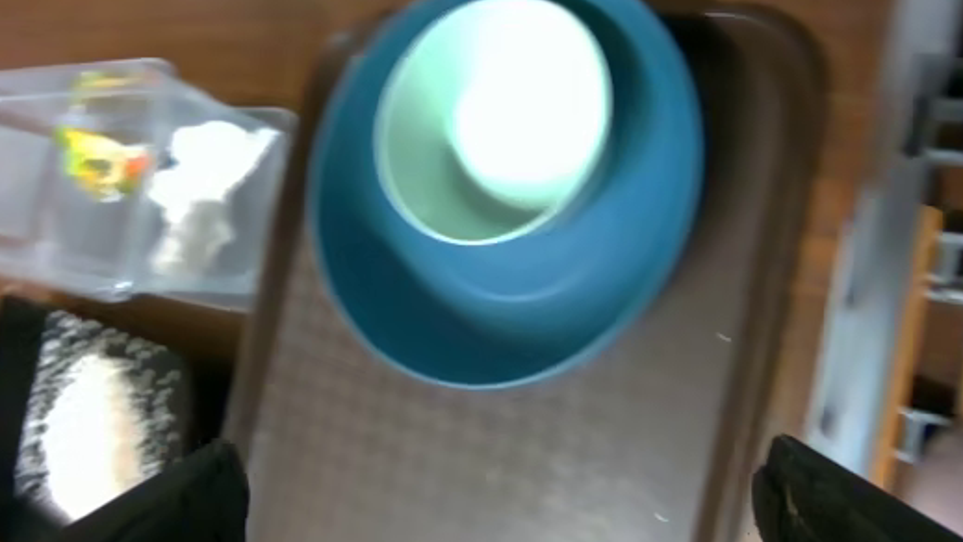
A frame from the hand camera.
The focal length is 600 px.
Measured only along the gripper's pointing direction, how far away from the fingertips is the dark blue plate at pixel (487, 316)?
0.207 m.

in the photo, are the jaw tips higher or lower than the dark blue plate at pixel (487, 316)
Lower.

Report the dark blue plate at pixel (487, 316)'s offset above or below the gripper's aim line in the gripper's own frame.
Down 0.083 m.

